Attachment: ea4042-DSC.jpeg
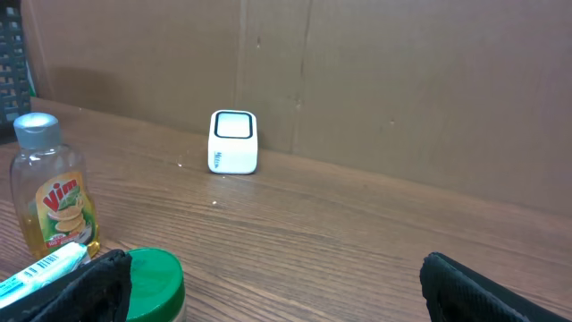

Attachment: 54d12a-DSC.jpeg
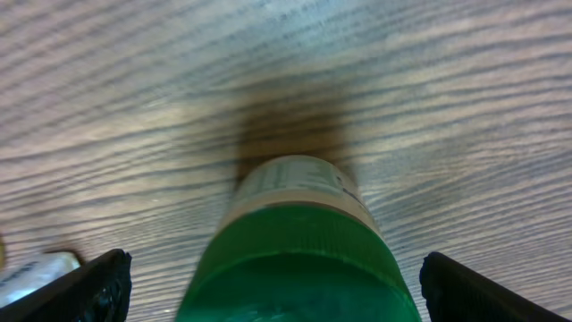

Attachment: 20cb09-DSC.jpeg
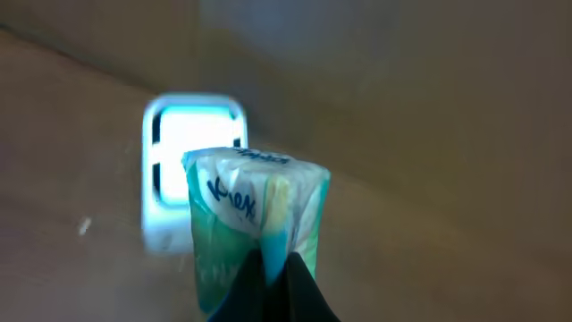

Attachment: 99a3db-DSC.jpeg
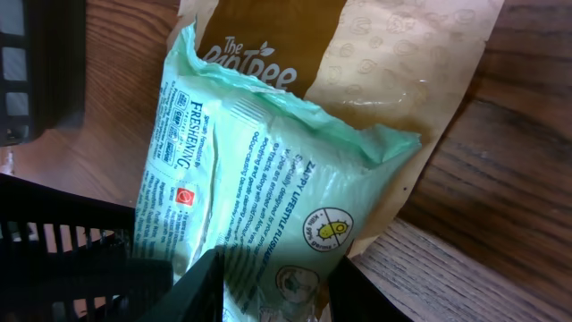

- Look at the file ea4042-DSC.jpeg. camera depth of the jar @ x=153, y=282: 8.0 inches
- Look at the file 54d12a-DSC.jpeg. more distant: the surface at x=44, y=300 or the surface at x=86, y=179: the surface at x=86, y=179
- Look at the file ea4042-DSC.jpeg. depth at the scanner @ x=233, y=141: 20.8 inches
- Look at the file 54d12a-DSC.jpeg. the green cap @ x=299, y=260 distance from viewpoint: 2.6 inches
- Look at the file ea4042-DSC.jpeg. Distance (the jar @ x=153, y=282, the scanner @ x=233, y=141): 13.6 inches
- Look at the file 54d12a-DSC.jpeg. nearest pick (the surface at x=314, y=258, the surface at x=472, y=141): the surface at x=314, y=258
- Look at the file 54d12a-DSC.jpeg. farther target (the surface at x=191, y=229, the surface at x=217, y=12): the surface at x=191, y=229
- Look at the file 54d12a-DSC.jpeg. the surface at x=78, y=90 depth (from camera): 5.5 inches
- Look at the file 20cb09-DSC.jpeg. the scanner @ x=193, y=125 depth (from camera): 9.7 inches
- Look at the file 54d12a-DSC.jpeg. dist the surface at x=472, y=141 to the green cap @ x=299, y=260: 4.7 inches
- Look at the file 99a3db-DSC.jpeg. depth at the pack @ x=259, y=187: 3.3 inches
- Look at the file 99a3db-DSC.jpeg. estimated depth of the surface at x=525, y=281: 3.4 inches
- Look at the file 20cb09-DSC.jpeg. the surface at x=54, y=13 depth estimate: 12.2 inches
